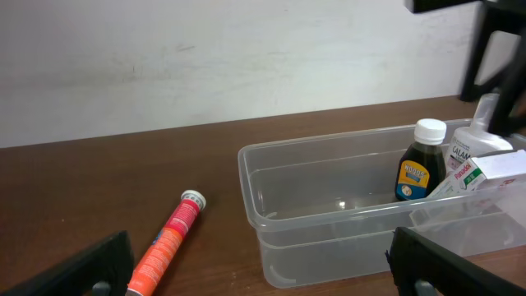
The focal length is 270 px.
In this gripper-camera view, which is closer to the fingertips: the white bottle located at (473,142) or the container located at (307,165)?

The container.

Please say which is closer to the gripper's fingertips: the orange tube or the dark bottle located at (421,175).

The orange tube.

